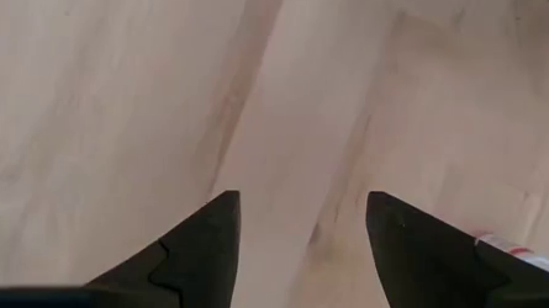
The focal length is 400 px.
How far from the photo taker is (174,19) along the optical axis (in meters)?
0.161

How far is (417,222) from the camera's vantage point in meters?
0.084

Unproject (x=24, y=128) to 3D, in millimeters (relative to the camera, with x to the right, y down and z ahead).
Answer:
(-102, -10, 160)

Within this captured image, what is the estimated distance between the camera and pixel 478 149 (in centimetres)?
17.7

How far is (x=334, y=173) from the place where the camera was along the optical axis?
0.566 feet

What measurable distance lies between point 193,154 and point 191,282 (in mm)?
106

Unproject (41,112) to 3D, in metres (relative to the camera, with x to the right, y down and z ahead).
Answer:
(-0.095, -0.017, 0.160)

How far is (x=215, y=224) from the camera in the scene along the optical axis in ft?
0.273

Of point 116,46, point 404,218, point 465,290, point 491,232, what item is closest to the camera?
point 465,290

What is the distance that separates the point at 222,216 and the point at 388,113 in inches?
4.26

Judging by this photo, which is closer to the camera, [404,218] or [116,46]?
[404,218]

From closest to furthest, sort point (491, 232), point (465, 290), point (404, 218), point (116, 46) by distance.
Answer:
point (465, 290), point (404, 218), point (116, 46), point (491, 232)

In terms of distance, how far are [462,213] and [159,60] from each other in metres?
0.147

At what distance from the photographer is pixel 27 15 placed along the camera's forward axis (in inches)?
6.16

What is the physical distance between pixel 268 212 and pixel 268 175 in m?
0.016

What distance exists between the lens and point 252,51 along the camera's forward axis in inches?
6.50

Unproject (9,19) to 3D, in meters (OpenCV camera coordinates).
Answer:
(-0.106, -0.054, 0.156)

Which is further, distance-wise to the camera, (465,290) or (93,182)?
(93,182)

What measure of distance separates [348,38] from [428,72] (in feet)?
0.125

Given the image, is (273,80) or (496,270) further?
(273,80)

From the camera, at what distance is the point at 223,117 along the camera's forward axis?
0.167 meters

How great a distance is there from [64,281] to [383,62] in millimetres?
164

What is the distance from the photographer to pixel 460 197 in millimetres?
178
